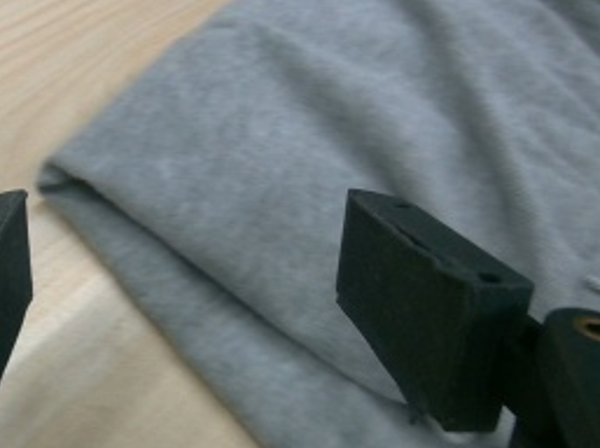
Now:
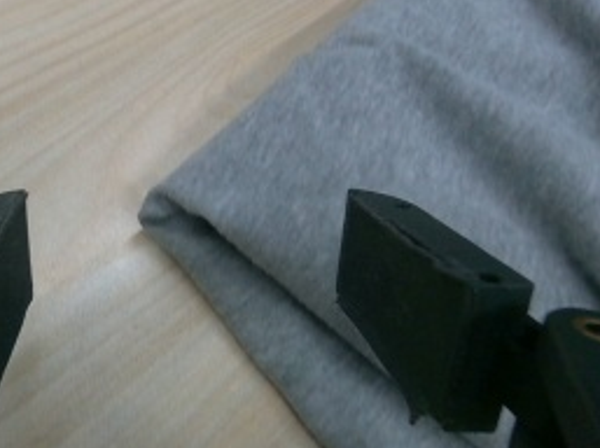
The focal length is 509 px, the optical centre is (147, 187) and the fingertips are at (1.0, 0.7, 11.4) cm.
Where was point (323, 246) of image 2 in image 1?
[183, 196]
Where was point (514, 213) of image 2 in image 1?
[355, 162]
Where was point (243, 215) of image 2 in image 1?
[118, 175]
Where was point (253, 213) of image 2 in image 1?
[126, 173]
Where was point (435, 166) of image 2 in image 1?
[285, 126]
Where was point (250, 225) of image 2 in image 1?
[124, 182]
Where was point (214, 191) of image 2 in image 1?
[93, 156]
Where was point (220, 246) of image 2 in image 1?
[104, 205]
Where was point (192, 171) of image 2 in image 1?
[76, 141]
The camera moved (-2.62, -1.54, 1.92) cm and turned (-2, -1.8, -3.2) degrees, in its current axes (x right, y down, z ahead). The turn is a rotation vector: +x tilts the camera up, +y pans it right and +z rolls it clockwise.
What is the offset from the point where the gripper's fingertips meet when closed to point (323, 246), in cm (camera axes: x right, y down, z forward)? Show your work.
Same point in image 1: (183, 196)
Lens distortion: small
Corrected for the turn = (183, 196) rotated by (2, 1.8, 3.2) degrees = (199, 181)
Parallax in x = 199 - 323 = -124 px
Pixels from centre = 199 - 147 = 52 px
Depth = (focal length * move right - pixels from centre * move ahead) / parallax = (509 * (-2.62) - 52 * 1.92) / (-124) = (-1333.58 - 99.84) / (-124) = -1433.42 / (-124) = 11.6 cm
Right of the camera = (x - centre x) * depth / focal length = (323 - 147) * 11.6 / 509 = 4.0 cm
Down from the camera = (y - centre y) * depth / focal length = (246 - 187) * 11.6 / 509 = 1.3 cm
From the fingertips = (right, down, depth) - fingertips = (4.0, 1.3, 11.6) - (1.0, 0.7, 11.4) = (3.0, 0.6, 0.2) cm
If I closed now, would that point be between the fingertips? maybe
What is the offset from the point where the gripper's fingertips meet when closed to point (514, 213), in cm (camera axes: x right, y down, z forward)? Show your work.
Same point in image 1: (355, 162)
Lens distortion: small
Corrected for the turn = (355, 162) rotated by (2, 1.8, 3.2) degrees = (376, 156)
Parallax in x = 376 - 514 = -138 px
Pixels from centre = 376 - 147 = 229 px
Depth = (focal length * move right - pixels from centre * move ahead) / parallax = (509 * (-2.62) - 229 * 1.92) / (-138) = (-1333.58 - 439.68) / (-138) = -1773.26 / (-138) = 12.8 cm
Right of the camera ≈ 9.4 cm
Down from the camera ≈ 0.7 cm
From the fingertips = (right, down, depth) - fingertips = (9.4, 0.7, 12.8) - (1.0, 0.7, 11.4) = (8.4, 0.0, 1.4) cm
If I closed now, would that point be between the fingertips? no
